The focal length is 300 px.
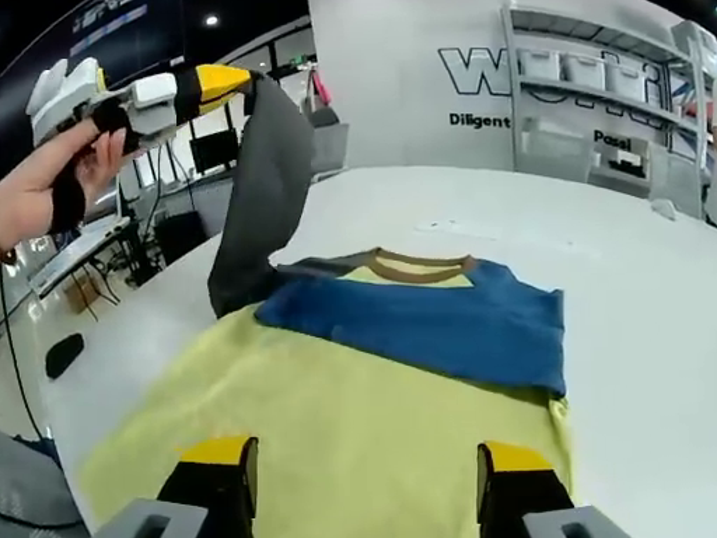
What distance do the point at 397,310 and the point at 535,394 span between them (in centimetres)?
14.8

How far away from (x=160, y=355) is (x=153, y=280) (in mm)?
281

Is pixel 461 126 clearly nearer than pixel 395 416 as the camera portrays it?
No

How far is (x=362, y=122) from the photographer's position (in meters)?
2.555

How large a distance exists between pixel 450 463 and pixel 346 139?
2139 millimetres

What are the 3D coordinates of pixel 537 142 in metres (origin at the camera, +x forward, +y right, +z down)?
(1.514, 1.114, -0.849)

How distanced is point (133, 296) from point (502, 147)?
2.661 m

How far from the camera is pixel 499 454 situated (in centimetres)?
8.1

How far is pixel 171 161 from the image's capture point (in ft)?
15.290

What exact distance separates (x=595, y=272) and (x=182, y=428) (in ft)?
1.620

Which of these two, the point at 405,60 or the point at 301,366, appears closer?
the point at 301,366

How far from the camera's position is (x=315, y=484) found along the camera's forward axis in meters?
0.144

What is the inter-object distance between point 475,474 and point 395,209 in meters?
0.506

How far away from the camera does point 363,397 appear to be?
0.660 ft

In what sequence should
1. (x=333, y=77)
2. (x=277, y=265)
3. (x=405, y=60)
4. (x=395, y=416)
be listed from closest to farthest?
(x=395, y=416), (x=277, y=265), (x=405, y=60), (x=333, y=77)

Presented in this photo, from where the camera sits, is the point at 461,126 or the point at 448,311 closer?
the point at 448,311

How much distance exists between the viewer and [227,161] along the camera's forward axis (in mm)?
2705

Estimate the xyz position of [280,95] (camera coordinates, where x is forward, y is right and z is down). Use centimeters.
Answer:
(20.9, -6.3, -14.5)

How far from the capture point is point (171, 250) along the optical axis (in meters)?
2.329

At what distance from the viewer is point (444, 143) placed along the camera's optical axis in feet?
7.893

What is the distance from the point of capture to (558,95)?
68.23 inches

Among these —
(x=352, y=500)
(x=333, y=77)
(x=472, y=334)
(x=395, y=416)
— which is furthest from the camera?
(x=333, y=77)

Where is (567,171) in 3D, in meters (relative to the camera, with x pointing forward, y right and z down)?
(1.423, 1.270, -0.651)
